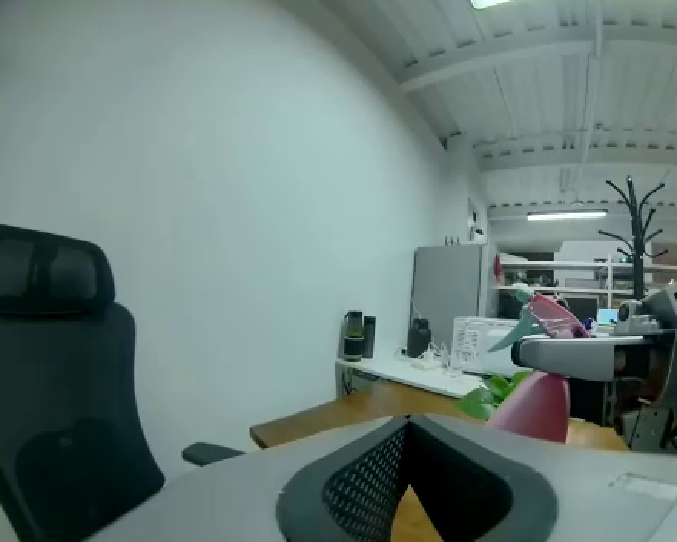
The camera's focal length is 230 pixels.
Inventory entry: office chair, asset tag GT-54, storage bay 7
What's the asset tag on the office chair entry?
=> GT-54
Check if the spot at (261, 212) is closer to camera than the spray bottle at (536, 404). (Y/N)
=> N
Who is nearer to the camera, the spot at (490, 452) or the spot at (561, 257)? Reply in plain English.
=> the spot at (490, 452)
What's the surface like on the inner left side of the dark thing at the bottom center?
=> It has a mesh-like pattern of small holes.
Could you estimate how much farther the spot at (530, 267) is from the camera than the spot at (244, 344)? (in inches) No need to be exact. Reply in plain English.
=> 89 inches farther.
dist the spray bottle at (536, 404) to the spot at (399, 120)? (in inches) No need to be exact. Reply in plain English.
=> That's roughly 73 inches.
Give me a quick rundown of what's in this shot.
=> An office or workshop space with a black high-backed chair on the left, desks, a pink spray bottle, a green plant, a grey cabinet and a black coat rack under a white beamed ceiling.
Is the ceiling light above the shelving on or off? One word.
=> On
